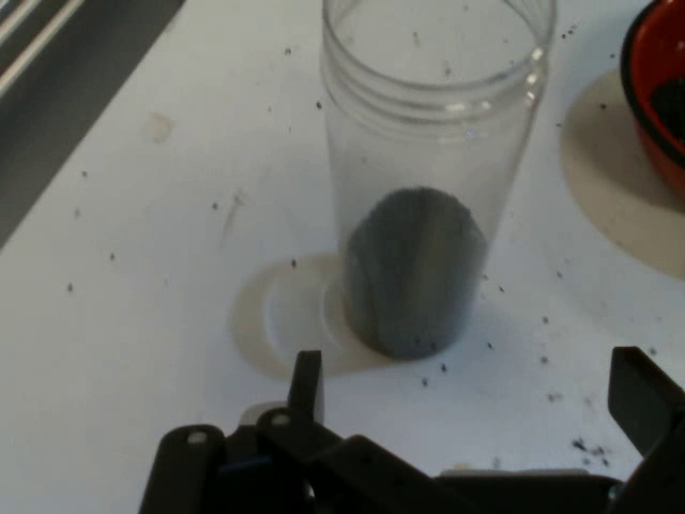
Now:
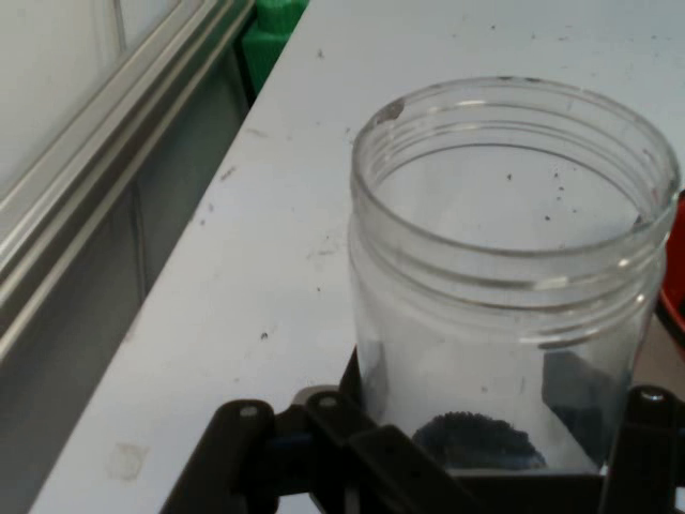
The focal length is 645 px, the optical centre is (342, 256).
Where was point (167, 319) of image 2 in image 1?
[205, 22]
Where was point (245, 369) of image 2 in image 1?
[267, 78]
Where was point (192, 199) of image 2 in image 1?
out of view
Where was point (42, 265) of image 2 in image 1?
out of view
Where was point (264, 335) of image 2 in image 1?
[288, 53]
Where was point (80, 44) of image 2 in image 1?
out of view
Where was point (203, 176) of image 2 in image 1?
out of view
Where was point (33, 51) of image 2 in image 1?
out of view
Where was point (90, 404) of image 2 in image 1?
[131, 80]
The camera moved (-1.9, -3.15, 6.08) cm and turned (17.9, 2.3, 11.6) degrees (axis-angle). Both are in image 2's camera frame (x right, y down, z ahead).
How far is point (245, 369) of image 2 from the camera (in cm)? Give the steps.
Match in image 1: (267, 78)
Lens distortion: small
Corrected for the turn = (267, 78) rotated by (-17.9, -2.3, -11.6) degrees = (230, 303)
Shift in y = 303 − 369 = -66 px
Pixels from centre = 303 − 256 = 47 px
Depth = (focal length × move down − pixels from centre × move ahead) ÷ shift = (645 × (-3.15) − 47 × 6.08) ÷ (-66) = (-2031.75 − 285.76) ÷ (-66) = -2317.51 ÷ (-66) = 35.1 cm
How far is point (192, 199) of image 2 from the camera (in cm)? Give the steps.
Match in image 1: out of view, so can't triangulate
Depth by eye ≈ 87.9 cm
